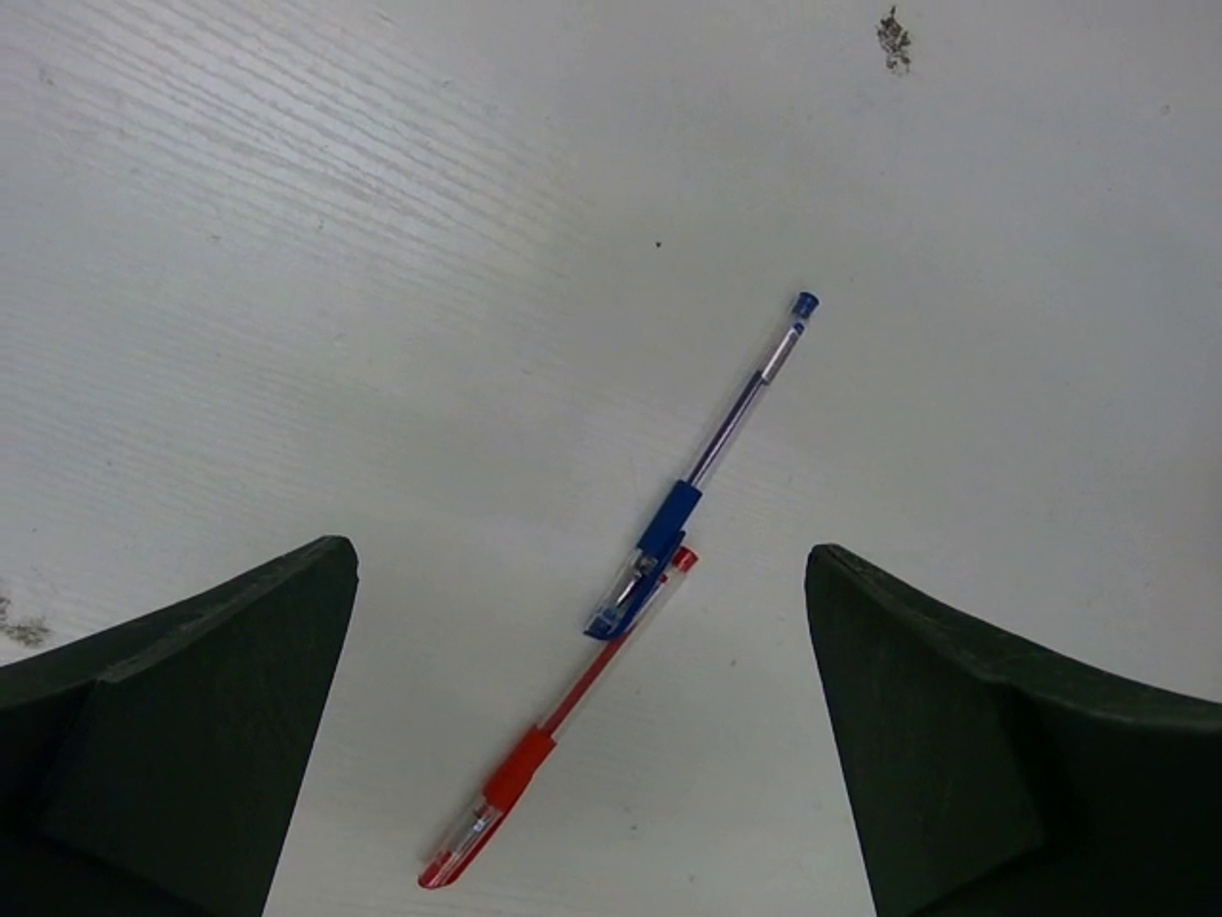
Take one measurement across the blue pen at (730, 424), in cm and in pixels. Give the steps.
Real size ~ 14.6 cm
Endpoints: (601, 638), (809, 295)
Size in the image = sqrt((809 - 601)**2 + (638 - 295)**2) = 401 px
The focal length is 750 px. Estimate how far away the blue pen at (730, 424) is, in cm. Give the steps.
Distance = focal length * real size / size in the image = 750 * 14.6 / 401 = 27.3 cm
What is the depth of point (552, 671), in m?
0.266
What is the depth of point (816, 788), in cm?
30.4
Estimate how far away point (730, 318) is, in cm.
27.1
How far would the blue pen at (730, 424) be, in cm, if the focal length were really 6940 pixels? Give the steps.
Distance = focal length * real size / size in the image = 6940 * 14.6 / 401 = 252.7 cm
